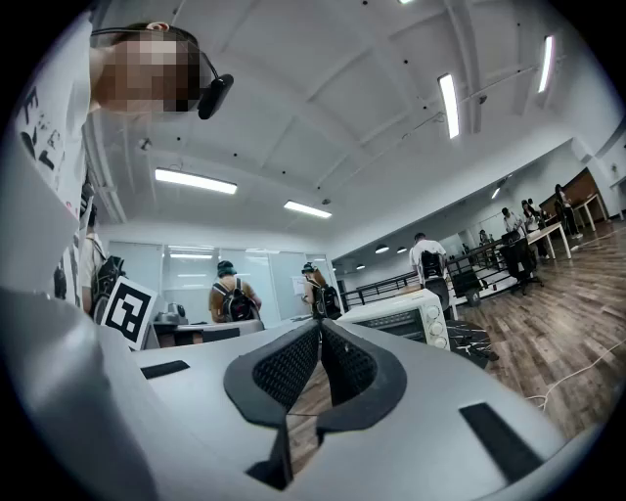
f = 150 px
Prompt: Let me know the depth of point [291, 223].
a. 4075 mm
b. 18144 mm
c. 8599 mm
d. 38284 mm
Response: a.

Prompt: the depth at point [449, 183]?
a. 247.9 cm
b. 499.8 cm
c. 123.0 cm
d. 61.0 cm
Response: a.

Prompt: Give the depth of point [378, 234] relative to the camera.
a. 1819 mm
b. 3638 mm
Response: b.

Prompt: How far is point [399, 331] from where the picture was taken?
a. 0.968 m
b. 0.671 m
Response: b.

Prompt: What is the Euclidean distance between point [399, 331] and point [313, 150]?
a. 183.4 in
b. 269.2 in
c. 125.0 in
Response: c.

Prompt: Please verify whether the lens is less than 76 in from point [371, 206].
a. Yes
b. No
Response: b.

